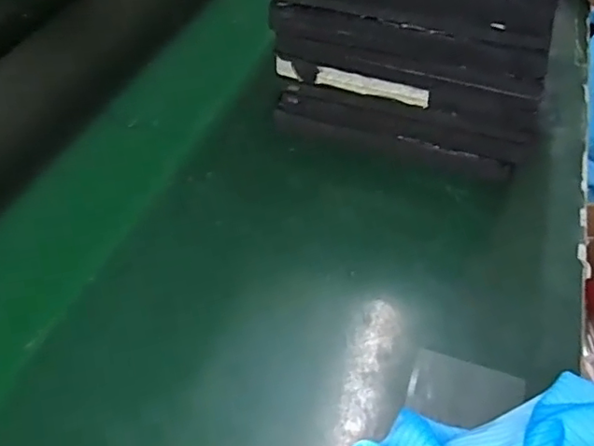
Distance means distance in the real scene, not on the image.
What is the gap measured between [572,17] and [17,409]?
0.763 metres

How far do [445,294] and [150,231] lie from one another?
262 millimetres

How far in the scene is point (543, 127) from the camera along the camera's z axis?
579mm

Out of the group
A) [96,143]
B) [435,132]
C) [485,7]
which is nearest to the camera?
[485,7]

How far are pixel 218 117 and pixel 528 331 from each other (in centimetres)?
37.6

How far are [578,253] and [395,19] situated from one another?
26.3 centimetres

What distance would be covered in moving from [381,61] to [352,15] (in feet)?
0.159

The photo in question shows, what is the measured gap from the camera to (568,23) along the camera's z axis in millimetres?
706

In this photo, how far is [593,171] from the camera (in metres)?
0.843

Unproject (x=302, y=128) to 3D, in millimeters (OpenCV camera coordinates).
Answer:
(7, -98, 568)

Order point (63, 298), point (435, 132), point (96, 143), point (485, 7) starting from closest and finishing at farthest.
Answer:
point (485, 7)
point (63, 298)
point (435, 132)
point (96, 143)

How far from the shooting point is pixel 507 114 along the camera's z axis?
1.556 feet

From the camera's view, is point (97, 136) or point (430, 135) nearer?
point (430, 135)

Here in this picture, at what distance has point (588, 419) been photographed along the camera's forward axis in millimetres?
273

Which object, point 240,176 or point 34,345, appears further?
point 240,176

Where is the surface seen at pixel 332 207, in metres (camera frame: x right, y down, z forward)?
(0.035, -0.017, 0.529)

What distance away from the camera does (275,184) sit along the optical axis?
0.545m

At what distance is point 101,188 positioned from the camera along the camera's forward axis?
20.86 inches

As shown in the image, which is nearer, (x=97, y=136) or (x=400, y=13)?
(x=400, y=13)

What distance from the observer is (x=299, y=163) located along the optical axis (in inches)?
21.78

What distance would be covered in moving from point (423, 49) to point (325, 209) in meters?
0.172

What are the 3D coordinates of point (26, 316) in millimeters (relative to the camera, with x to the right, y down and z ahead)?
(-204, 68, 461)

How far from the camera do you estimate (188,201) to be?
1.751ft
